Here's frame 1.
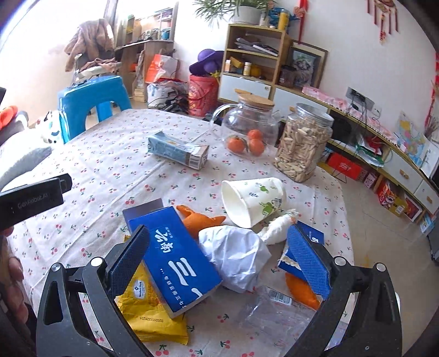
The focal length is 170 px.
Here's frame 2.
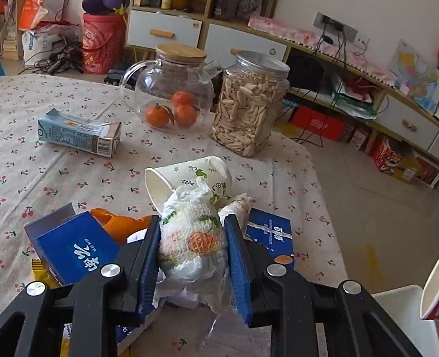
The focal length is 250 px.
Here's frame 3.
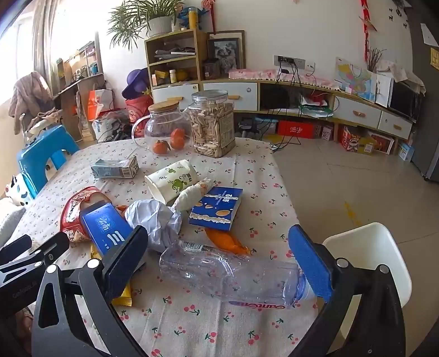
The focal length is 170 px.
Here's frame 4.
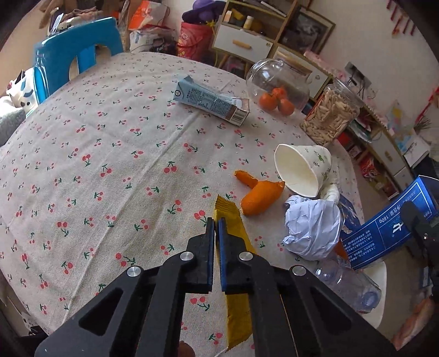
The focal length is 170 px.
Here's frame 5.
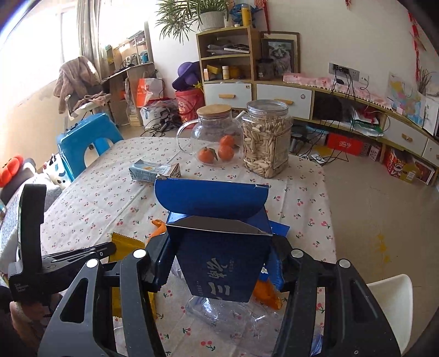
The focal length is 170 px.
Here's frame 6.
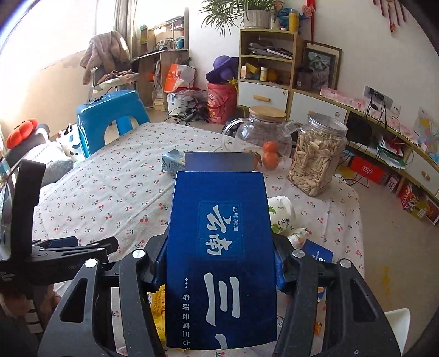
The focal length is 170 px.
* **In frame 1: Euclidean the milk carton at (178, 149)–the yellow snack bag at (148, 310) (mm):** 263
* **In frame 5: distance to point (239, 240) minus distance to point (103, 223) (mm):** -200
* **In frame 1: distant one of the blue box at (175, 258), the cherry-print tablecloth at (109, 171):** cherry-print tablecloth
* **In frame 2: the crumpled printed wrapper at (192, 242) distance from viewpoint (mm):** 96
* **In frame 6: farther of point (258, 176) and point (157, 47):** point (157, 47)
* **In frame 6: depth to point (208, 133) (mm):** 507
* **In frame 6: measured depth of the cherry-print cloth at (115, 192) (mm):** 312
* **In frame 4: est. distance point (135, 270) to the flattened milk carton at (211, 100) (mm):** 237
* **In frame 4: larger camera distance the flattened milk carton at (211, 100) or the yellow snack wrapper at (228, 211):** flattened milk carton
